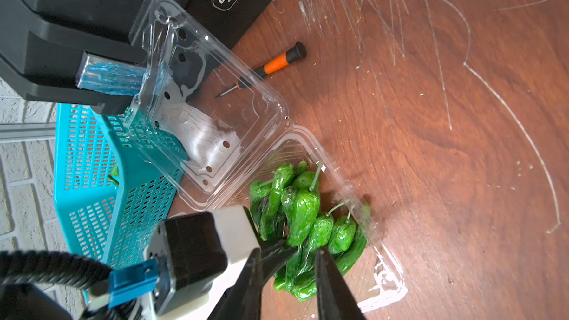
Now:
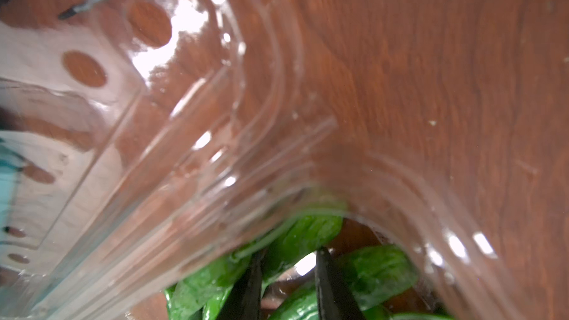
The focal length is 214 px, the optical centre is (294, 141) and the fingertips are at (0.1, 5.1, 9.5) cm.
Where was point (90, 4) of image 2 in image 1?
[226, 92]
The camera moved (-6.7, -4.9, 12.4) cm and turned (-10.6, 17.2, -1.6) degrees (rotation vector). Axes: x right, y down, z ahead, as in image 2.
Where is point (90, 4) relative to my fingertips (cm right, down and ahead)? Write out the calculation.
Same point in image 1: (226, 92)
Lens distortion: small, but non-square pixels can throw off triangulation
Depth by eye ≈ 10.2 cm
Right of the camera ≈ -9.8 cm
Down from the camera ≈ -6.1 cm
From the fingertips = (right, down, depth) − fingertips = (-9.8, -6.1, 10.2) − (0.1, 5.1, 9.5) = (-9.9, -11.2, 0.7) cm
Between the fingers? no
